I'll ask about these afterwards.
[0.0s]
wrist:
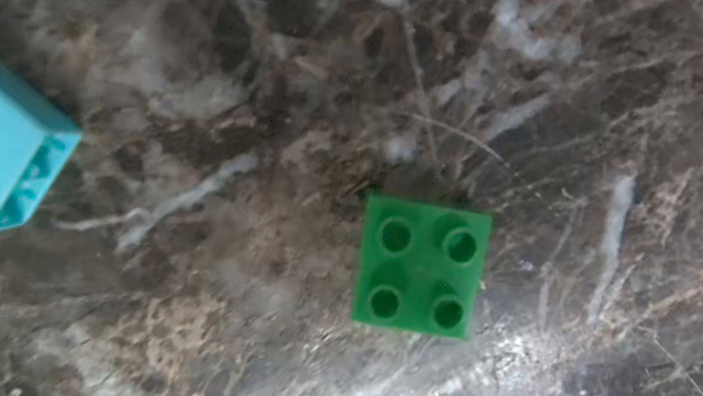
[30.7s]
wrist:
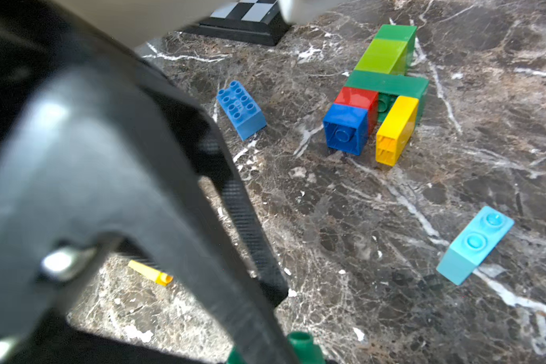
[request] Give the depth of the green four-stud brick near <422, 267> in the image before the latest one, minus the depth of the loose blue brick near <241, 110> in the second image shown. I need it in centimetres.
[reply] -18
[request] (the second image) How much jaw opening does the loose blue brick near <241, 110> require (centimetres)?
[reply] 3
